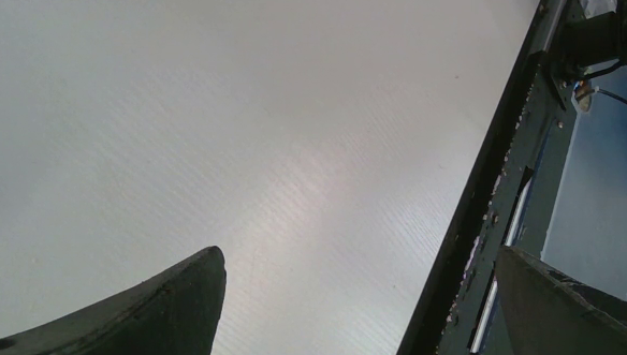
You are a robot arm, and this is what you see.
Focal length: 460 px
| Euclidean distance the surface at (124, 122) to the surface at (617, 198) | 0.76 metres |
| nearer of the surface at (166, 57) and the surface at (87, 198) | the surface at (87, 198) |
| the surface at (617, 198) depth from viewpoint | 0.71 metres |
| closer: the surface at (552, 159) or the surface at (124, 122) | the surface at (124, 122) |
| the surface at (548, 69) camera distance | 0.57 metres |
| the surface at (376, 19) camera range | 0.37 metres |
